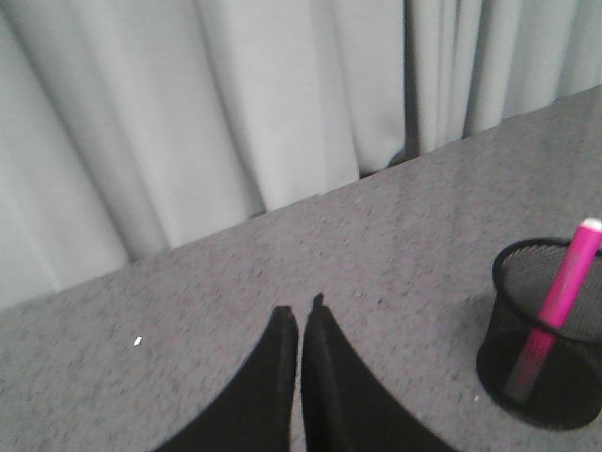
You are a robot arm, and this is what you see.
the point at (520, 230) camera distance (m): 0.469
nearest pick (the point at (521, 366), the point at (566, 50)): point at (521, 366)
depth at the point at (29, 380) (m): 0.361
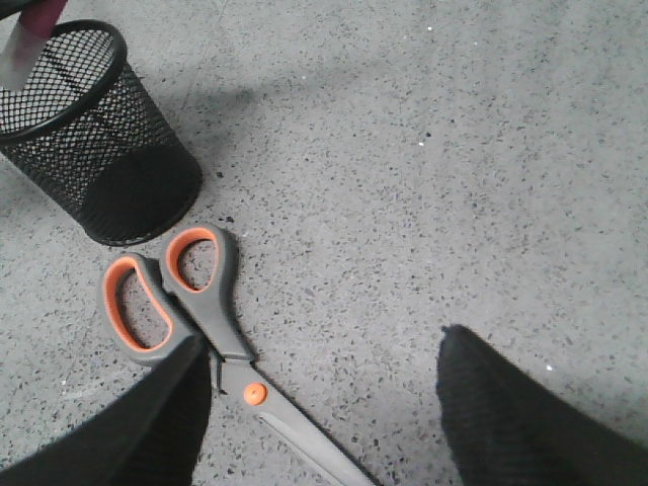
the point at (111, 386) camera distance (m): 0.251
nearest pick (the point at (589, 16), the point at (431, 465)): point at (431, 465)
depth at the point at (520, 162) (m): 0.272
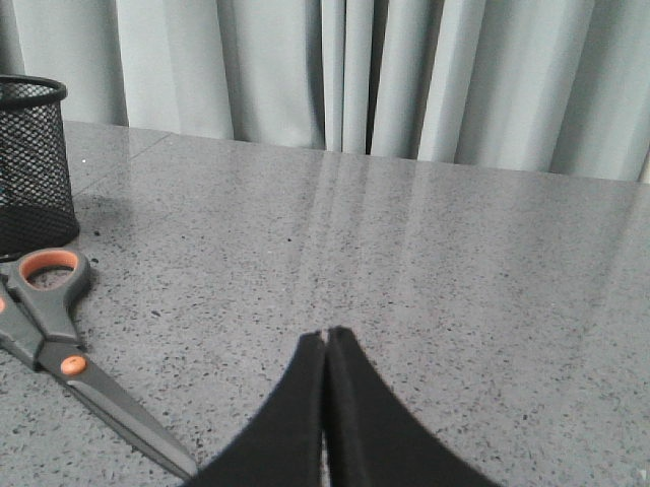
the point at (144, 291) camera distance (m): 0.290
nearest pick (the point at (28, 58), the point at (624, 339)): point at (624, 339)
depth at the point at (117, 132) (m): 0.582
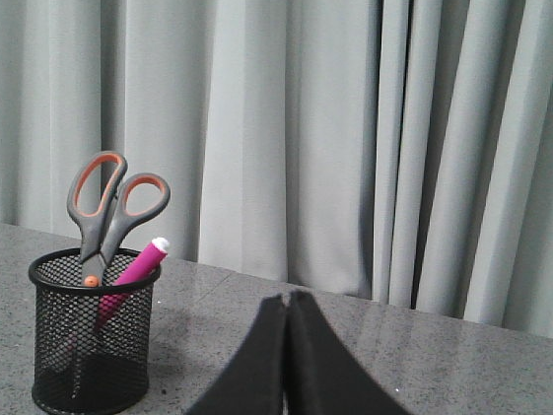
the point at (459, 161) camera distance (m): 0.570
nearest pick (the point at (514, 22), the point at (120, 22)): point at (514, 22)
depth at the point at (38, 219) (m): 0.773
